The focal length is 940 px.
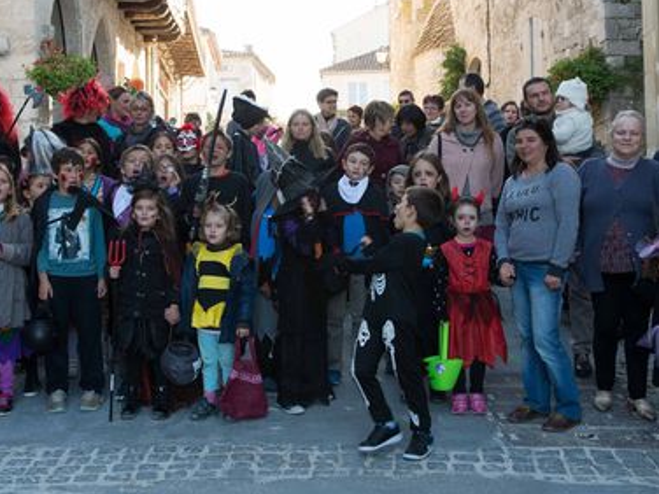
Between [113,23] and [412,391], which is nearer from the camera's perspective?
[412,391]

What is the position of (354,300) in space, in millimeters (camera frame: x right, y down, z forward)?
(176, 373, 6585)

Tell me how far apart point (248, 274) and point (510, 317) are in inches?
131

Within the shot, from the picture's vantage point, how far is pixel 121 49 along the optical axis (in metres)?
18.6

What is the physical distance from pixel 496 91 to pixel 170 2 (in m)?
7.99

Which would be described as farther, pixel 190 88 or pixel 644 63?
pixel 190 88

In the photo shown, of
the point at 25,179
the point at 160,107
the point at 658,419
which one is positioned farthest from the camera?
the point at 160,107

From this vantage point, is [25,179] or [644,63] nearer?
[25,179]

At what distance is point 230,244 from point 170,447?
1286 millimetres

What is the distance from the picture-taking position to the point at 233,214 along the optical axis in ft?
18.6

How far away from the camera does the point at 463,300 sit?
224 inches

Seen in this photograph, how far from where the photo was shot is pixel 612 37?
1141 centimetres

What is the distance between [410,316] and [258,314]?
1280 millimetres

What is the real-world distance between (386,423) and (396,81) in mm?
21726

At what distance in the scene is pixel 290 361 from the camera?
5831mm

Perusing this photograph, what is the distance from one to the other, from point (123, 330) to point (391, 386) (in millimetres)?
1843

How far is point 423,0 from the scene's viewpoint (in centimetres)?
2447

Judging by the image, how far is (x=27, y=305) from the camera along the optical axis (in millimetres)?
5808

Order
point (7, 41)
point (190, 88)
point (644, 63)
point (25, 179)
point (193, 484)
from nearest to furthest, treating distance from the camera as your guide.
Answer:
point (193, 484), point (25, 179), point (644, 63), point (7, 41), point (190, 88)

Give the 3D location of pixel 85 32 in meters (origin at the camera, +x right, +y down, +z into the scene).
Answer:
(-3.97, -3.49, 15.25)

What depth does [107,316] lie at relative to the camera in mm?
6054

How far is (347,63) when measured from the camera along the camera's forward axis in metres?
63.2

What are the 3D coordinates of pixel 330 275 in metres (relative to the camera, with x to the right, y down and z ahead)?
(0.00, 0.17, 5.40)
